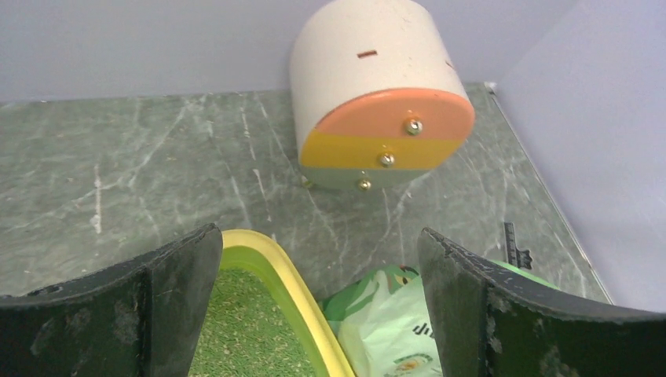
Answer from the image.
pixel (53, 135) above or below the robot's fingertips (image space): above
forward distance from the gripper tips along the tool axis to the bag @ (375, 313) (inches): 0.8
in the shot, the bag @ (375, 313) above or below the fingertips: below
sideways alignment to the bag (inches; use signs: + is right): +1.7
